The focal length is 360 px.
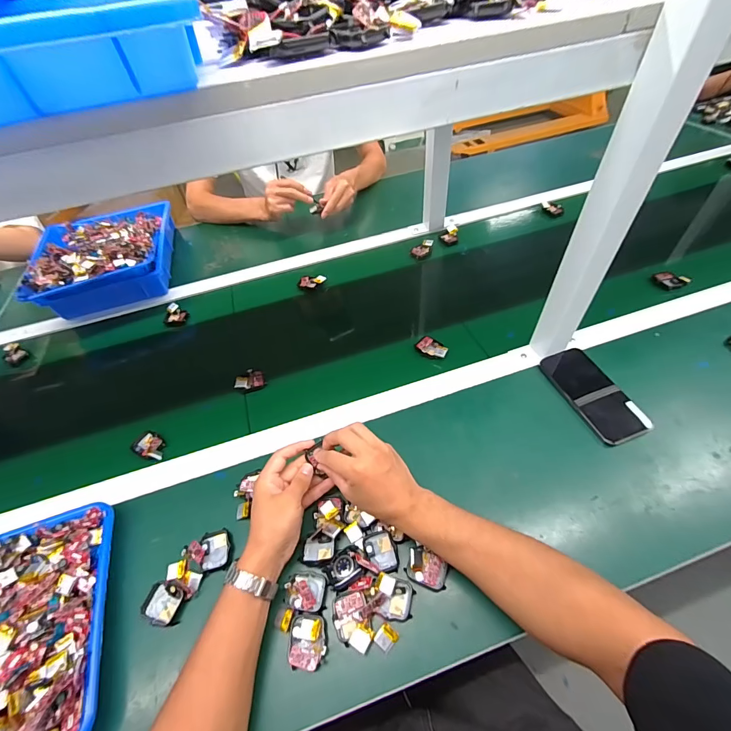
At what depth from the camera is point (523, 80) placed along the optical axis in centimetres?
30.5

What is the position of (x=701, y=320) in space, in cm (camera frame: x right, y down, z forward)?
(53.9, -7.2, 57.4)

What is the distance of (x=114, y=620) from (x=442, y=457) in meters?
0.430

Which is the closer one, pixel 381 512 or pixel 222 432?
pixel 381 512

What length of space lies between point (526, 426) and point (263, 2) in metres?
0.542

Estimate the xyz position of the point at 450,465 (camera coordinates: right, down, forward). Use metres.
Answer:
(0.120, 0.141, 0.501)

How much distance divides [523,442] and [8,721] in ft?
2.052

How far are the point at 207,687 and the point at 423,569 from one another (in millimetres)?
231

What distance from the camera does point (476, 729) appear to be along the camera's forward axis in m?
0.449

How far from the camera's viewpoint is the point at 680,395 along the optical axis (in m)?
0.517

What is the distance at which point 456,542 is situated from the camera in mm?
373

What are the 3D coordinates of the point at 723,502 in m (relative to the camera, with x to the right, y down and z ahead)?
(0.427, 0.163, 0.426)

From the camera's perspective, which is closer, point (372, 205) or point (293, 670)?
point (293, 670)

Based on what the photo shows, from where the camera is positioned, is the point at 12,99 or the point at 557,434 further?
the point at 557,434

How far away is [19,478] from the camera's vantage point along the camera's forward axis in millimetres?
503

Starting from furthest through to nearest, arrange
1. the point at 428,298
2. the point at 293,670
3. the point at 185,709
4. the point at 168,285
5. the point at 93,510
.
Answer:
the point at 428,298, the point at 168,285, the point at 93,510, the point at 293,670, the point at 185,709

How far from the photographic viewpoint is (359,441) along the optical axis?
16.00 inches

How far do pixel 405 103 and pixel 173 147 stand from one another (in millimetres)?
180

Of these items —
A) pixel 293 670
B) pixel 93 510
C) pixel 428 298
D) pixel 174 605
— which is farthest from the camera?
pixel 428 298

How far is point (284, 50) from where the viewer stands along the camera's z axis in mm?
257

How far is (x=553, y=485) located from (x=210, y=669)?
0.428 meters

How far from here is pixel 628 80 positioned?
12.93 inches

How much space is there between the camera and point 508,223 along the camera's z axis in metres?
0.869
